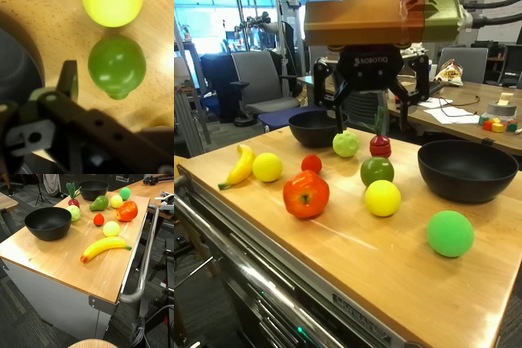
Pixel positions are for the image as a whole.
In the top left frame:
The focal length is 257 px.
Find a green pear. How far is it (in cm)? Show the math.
Position in the image: (117, 64)
Edges: (96, 43), (138, 86)
Apparent size = sqrt((138 - 96)^2 + (86 - 43)^2) = 60 px
Actual size: about 6.2 cm
Distance from the camera = focal length * actual size / apparent size = 257 * 6.2 / 60 = 26.6 cm
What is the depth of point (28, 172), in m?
1.193
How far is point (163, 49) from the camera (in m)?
0.306
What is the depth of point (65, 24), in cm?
29.0
